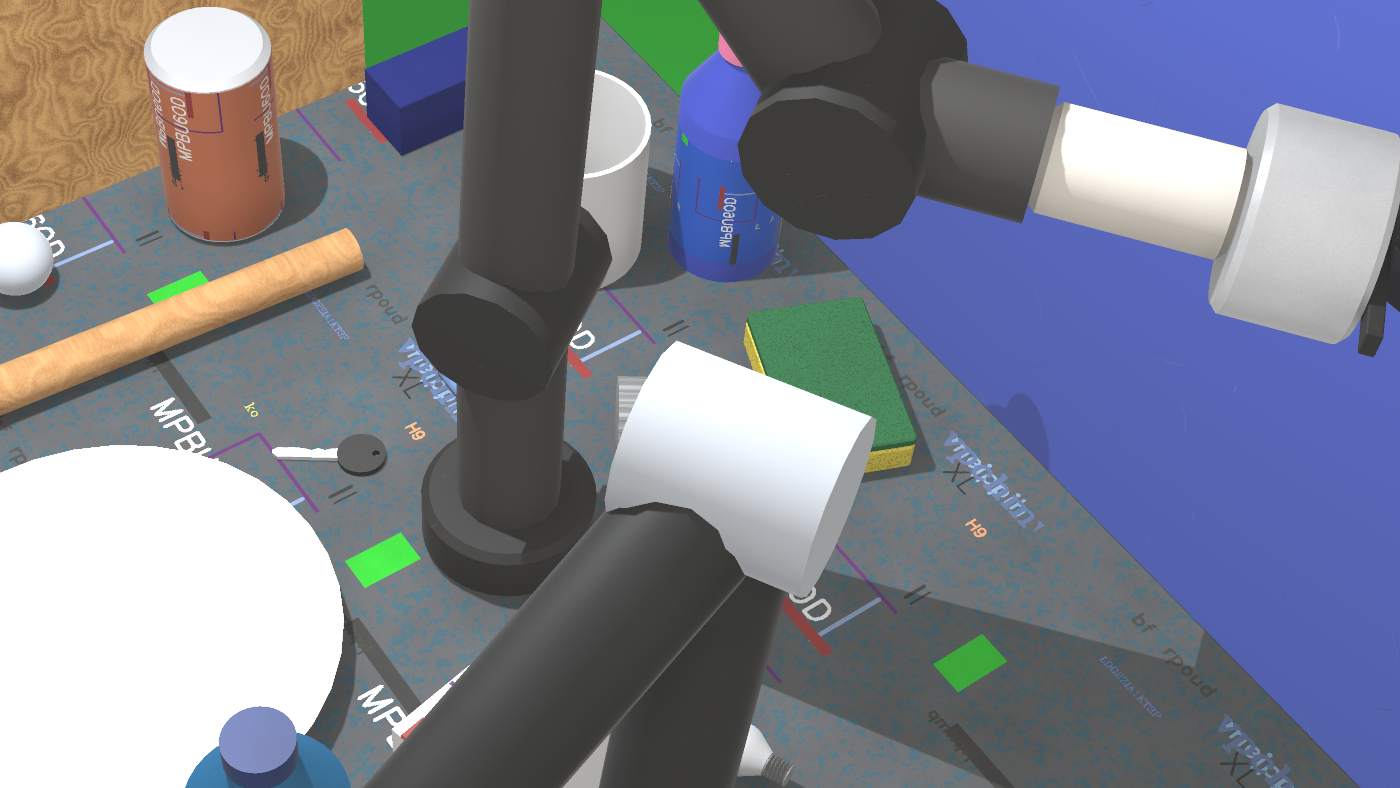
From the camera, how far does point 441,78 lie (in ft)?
4.257

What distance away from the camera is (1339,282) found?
0.775 m

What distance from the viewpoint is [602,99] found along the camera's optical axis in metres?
1.248

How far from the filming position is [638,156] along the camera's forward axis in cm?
119.9

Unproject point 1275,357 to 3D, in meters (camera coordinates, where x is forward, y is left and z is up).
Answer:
(1.287, -0.330, 0.021)

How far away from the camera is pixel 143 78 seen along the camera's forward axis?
5.441ft

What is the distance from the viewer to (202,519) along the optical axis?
1.124 meters

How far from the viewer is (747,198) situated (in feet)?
3.993

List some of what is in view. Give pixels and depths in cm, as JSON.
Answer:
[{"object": "bottle", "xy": [712, 180], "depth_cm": 120.9}, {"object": "ball", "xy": [23, 258], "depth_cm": 119.4}]

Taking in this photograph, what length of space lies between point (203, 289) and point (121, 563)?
16.7cm

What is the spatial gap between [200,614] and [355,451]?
12.4 cm

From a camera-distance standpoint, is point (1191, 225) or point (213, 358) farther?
point (213, 358)

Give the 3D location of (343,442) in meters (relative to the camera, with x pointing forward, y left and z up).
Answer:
(1.171, 0.186, -0.025)

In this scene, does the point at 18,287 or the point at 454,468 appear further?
the point at 18,287

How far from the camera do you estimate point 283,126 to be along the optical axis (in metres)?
1.319

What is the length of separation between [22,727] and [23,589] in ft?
0.257

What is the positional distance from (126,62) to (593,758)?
3.141 feet
